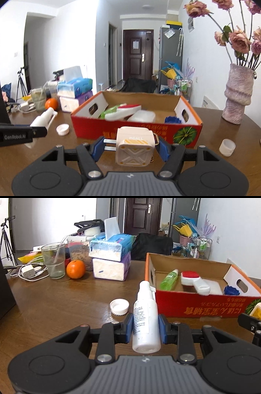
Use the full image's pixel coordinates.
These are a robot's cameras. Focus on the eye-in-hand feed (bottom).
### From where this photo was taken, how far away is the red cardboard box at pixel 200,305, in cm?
I'd say 28.5 cm.

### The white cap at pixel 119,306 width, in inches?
1.7 in or so.

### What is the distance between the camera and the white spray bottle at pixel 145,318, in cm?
13.3 cm.

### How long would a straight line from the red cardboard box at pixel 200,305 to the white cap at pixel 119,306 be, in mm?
Estimated: 175 mm.

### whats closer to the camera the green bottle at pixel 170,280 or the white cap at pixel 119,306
The white cap is the nearer one.

